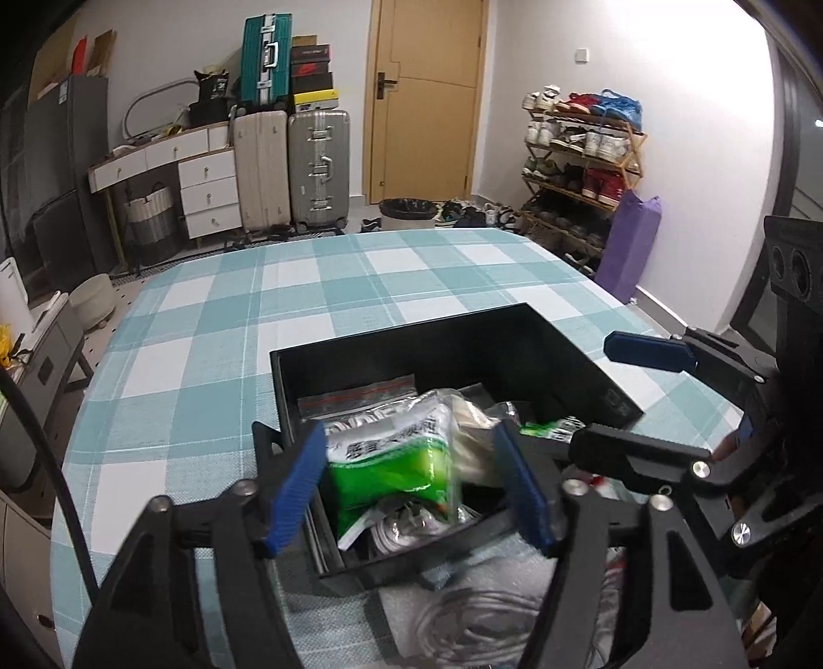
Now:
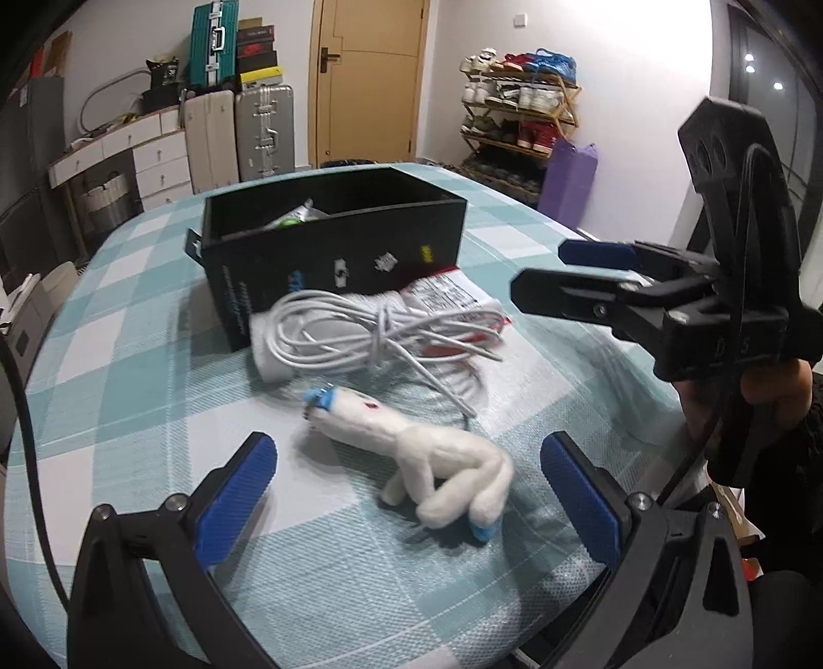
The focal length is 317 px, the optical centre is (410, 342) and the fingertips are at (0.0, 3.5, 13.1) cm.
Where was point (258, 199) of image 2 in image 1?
[343, 353]
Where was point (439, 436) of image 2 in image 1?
out of view
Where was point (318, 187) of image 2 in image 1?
[420, 341]
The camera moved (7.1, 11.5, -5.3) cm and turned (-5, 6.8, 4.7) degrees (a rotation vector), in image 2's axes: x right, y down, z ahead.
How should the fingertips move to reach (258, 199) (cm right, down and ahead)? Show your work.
Match in image 1: (343, 353)
Lens distortion: too large to triangulate
Depth ≈ 22.7 cm
Right of the camera ≈ -12.9 cm
Down from the camera ≈ -12.1 cm
Offset = (right, down, depth) - fingertips = (-12.9, -12.1, 22.7) - (0.0, 3.5, 13.1) = (-12.9, -15.6, 9.6) cm
Between the fingers? no
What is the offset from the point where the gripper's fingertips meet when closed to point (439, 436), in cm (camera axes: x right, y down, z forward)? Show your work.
Match in image 1: out of view, so can't triangulate
Depth ≈ 11.4 cm
Right of the camera = (x - centre x) · depth / focal length = (439 - 410) · 11.4 / 317 = 1.0 cm
Down from the camera = (y - centre y) · depth / focal length = (436 - 342) · 11.4 / 317 = 3.4 cm
Offset = (right, down, depth) - fingertips = (1.0, 3.4, 11.4) - (0.0, 3.5, 13.1) = (1.0, -0.1, -1.7) cm
Between the fingers? yes
